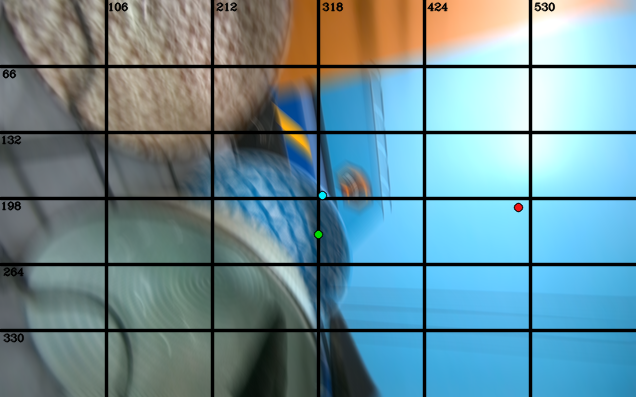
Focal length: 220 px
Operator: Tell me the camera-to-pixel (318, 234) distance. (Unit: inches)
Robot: 7.0 inches
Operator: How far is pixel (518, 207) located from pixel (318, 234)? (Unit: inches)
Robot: 10.6 inches
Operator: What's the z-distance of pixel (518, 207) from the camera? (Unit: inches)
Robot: 10.8 inches
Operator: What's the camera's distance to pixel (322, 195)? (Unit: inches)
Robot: 5.2 inches
